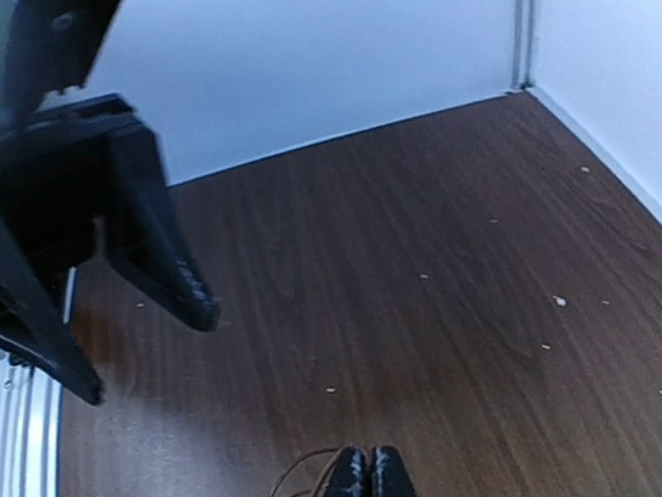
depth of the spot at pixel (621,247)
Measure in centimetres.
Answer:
I'd estimate 46.7 cm.
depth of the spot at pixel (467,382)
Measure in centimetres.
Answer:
I'd estimate 40.8 cm.
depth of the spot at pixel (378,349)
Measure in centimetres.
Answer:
I'd estimate 44.7 cm.
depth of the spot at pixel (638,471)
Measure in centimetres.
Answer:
I'd estimate 31.7 cm.
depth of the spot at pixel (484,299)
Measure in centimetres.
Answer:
I'd estimate 46.2 cm.
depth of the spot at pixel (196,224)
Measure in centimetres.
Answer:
I'd estimate 60.3 cm.
